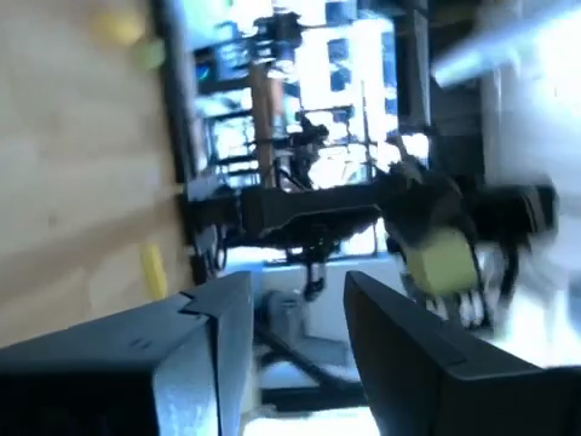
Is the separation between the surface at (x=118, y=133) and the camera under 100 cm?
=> Yes
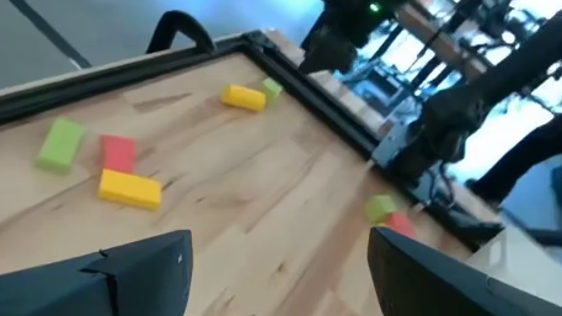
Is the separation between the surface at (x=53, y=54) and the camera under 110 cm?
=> No
